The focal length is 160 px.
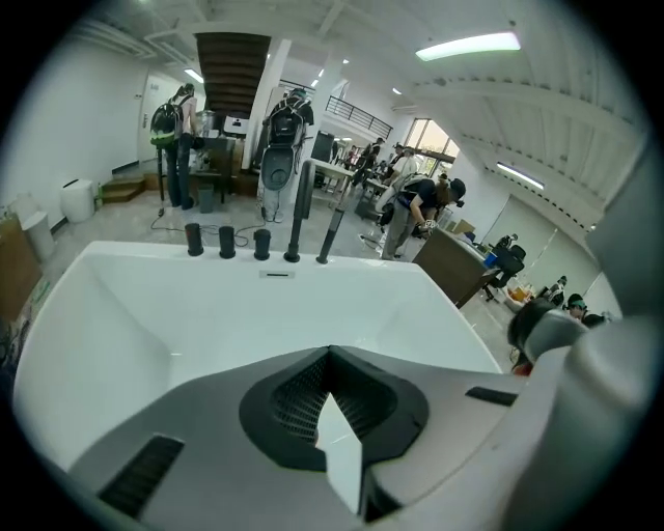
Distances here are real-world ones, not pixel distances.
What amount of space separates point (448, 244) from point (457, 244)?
57mm

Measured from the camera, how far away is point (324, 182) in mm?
2983

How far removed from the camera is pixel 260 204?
1.945m

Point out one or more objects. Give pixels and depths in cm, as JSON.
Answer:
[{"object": "slot-shaped overflow plate", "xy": [277, 274], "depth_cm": 46.8}]

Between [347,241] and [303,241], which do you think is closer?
[303,241]

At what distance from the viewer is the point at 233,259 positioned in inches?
15.92

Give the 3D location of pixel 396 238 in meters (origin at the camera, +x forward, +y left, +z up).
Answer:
(1.831, -0.802, 0.336)

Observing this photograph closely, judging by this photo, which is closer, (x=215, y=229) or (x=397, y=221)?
(x=215, y=229)

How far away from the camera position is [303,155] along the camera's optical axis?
2.101m

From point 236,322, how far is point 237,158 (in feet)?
8.720

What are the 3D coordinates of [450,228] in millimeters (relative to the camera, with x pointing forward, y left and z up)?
(4528, -4069, 1251)

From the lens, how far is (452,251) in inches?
34.65

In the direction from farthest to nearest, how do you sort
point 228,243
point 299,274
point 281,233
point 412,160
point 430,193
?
point 412,160
point 281,233
point 430,193
point 299,274
point 228,243

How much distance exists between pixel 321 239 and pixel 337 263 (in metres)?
1.440

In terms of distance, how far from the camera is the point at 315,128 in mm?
1896

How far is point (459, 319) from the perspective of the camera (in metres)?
0.557

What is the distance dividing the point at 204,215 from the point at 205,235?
463mm

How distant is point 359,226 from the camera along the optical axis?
2.729 m
